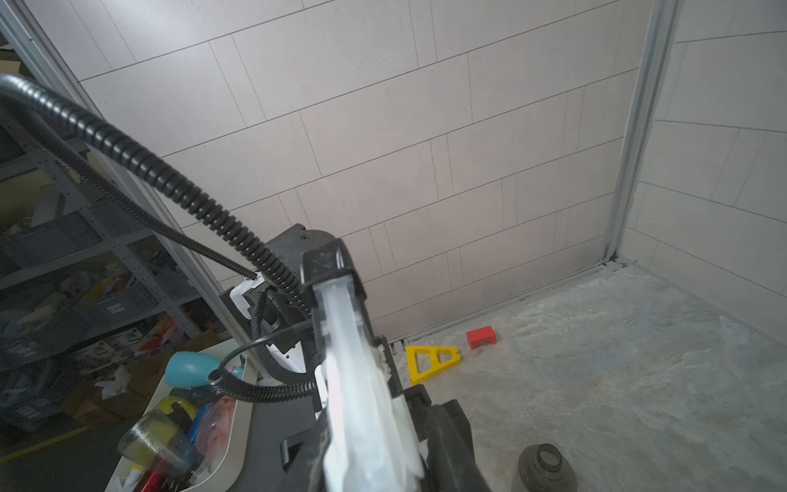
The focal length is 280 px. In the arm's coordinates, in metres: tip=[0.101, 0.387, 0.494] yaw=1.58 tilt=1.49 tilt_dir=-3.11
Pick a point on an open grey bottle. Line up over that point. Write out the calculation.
Open grey bottle: pixel (544, 469)
Going straight down, the gripper lands at: (383, 419)
Offset right in the image: about 0.120 m
Offset up in the image: about 0.117 m, after correcting for the viewing angle (in raw pixels, the point is below the landing spot)
Image right, in the arm's axes = (cos(yaw), sin(yaw)) = (cos(1.58), sin(1.58)) = (-0.009, 1.000)
Image up, in the arm's axes = (-sin(yaw), cos(yaw)) = (-1.000, -0.009)
Move = offset right * image right + offset up * image up = 0.120 * (-0.009, 1.000) + 0.117 * (-1.000, -0.009) = (-0.118, 0.119) m
Goal = tip + move = (0.101, 0.387) + (-0.118, 0.119) = (-0.017, 0.506) m
Distance to move = sqrt((-0.118)^2 + 0.119^2) = 0.168 m
Lined up before the move (within 0.02 m)? 0.168 >= 0.02, so no
